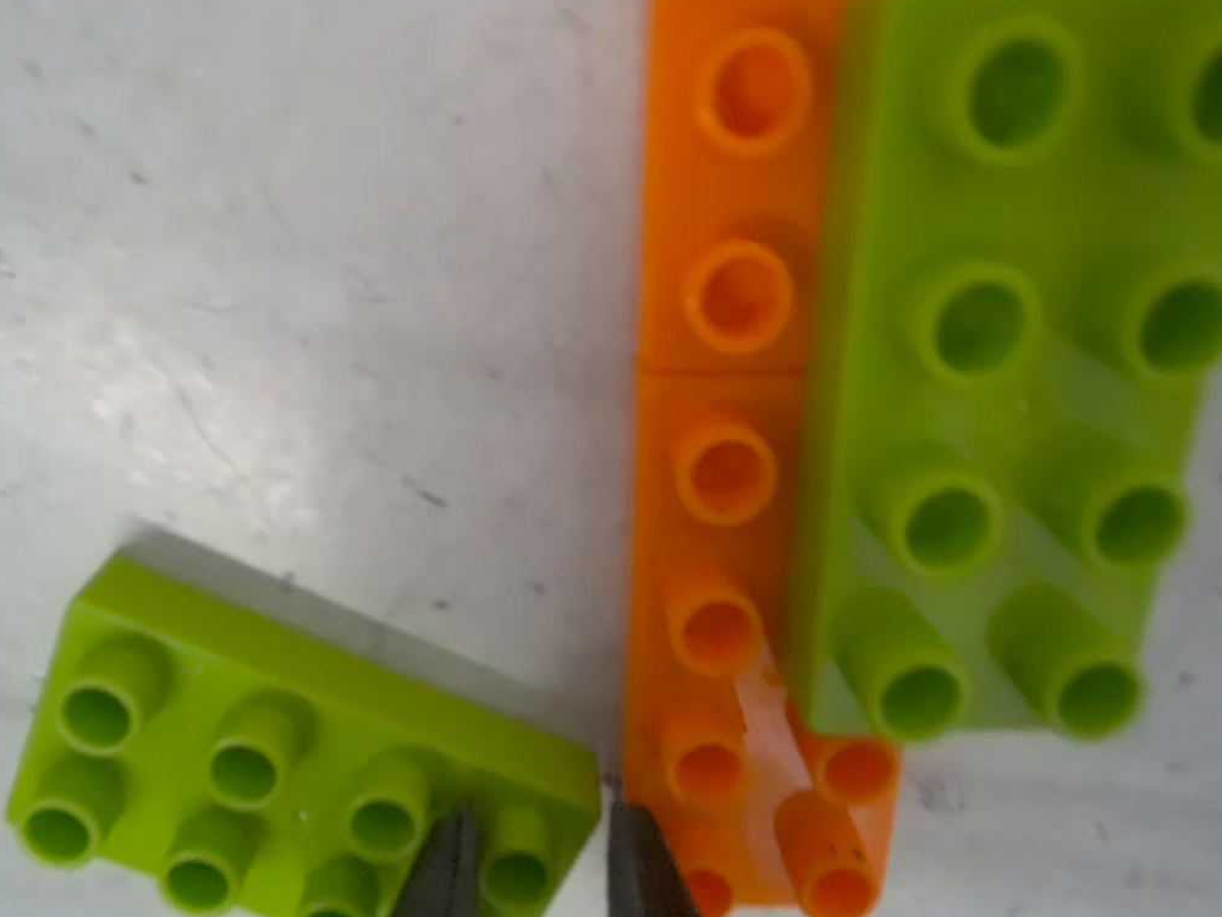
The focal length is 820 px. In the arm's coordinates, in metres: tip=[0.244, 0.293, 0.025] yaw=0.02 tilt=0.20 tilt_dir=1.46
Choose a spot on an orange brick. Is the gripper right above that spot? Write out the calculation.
Orange brick: pixel (772, 805)
Where the gripper would land: (556, 860)
Gap right in the image: about 0.024 m
Gap up in the image: about 0.008 m
Image right, in the arm's axes = (cos(yaw), sin(yaw)) = (cos(0.02), sin(0.02)) = (1.000, 0.020)
Image up, in the arm's axes = (-sin(yaw), cos(yaw)) = (-0.020, 1.000)
Move = gap right * image right + gap up * image up = 0.024 * (1.000, 0.020) + 0.008 * (-0.020, 1.000) = (0.024, 0.008) m
Goal = tip + move = (0.244, 0.293) + (0.024, 0.008) = (0.268, 0.301) m
Length of the move = sqrt(0.024^2 + 0.008^2) = 0.025 m
Lined up (within 0.02 m)? 0.025 >= 0.02, so no
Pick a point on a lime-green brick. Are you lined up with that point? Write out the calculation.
Lime-green brick: pixel (235, 759)
Where the gripper would land: (556, 860)
Gap right in the image: about -0.036 m
Gap up in the image: about 0.013 m
Image right, in the arm's axes = (cos(yaw), sin(yaw)) = (cos(0.02), sin(0.02)) = (1.000, 0.020)
Image up, in the arm's axes = (-sin(yaw), cos(yaw)) = (-0.020, 1.000)
Move = gap right * image right + gap up * image up = -0.036 * (1.000, 0.020) + 0.013 * (-0.020, 1.000) = (-0.036, 0.012) m
Goal = tip + move = (0.244, 0.293) + (-0.036, 0.012) = (0.208, 0.305) m
Length of the move = sqrt((-0.036)^2 + 0.012^2) = 0.038 m
Lined up (within 0.02 m)? 0.038 >= 0.02, so no
